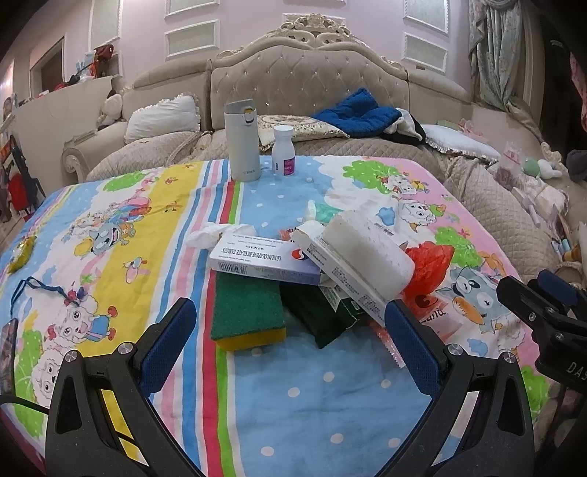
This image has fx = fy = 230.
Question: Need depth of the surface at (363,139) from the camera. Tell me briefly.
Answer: 108.0 cm from the camera.

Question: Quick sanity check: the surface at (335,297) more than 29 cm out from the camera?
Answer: No

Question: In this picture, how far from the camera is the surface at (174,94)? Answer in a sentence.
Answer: It's about 129.9 cm away.

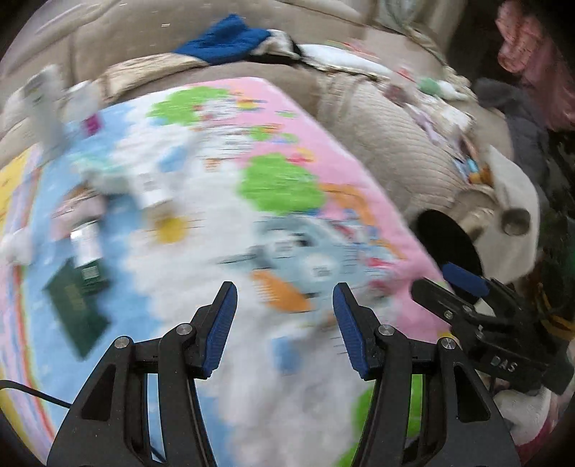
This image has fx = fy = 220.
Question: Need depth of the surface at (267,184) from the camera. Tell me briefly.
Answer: 23.9 cm from the camera.

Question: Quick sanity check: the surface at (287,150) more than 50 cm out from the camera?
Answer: No

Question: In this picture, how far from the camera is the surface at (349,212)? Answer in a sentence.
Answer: It's about 23.9 cm away.

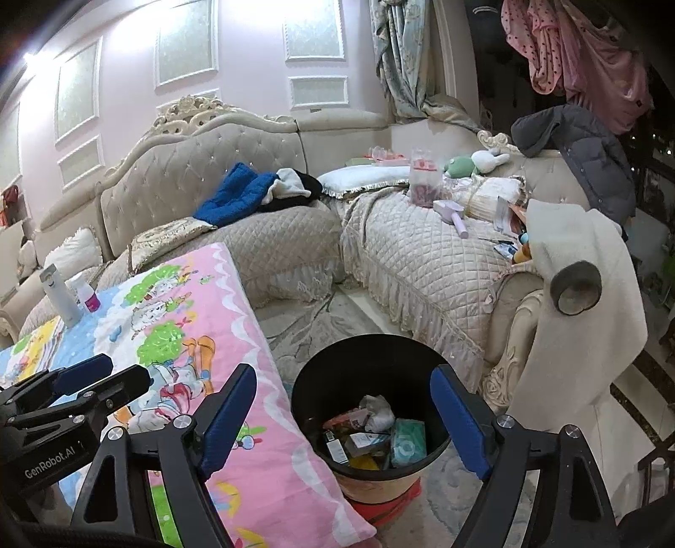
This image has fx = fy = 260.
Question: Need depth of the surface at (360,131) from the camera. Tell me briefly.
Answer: 166.3 cm from the camera.

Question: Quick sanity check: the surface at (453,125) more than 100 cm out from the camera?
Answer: Yes

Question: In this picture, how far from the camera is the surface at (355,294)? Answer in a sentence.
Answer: It's about 129.5 cm away.

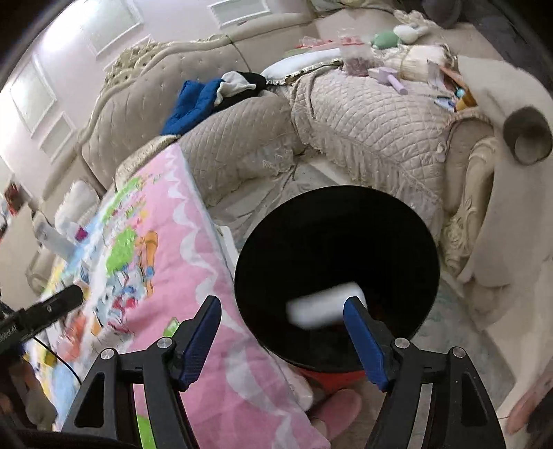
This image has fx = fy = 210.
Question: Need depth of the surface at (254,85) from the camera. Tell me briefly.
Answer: 99.0 cm from the camera.

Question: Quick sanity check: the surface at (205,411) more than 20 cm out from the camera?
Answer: No

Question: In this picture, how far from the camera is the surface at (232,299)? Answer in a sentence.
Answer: It's about 18.4 cm away.

